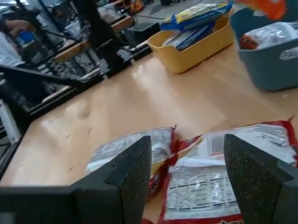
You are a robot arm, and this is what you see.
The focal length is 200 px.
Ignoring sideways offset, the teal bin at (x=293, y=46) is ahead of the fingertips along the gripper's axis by 15.8 centimeters.
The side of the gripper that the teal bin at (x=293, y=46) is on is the right.
